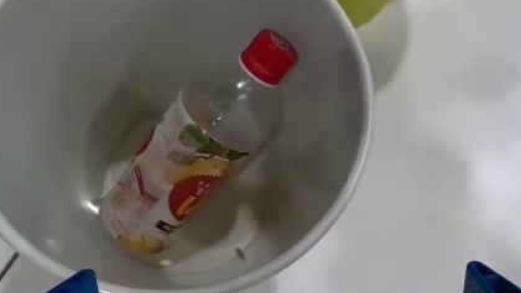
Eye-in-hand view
how wide is the bottle, more than 140 millimetres? (yes/no)
Answer:
No.
